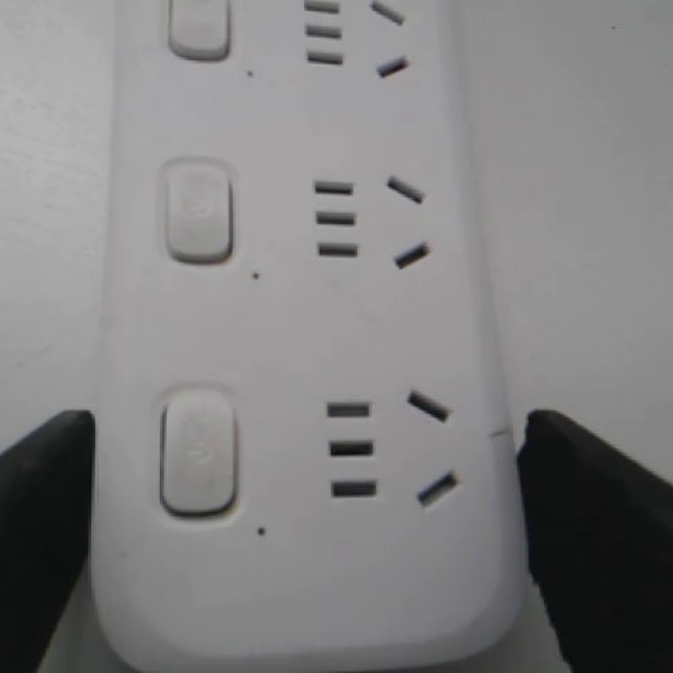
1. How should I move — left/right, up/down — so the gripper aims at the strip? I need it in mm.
left by 1 mm / up by 33 mm
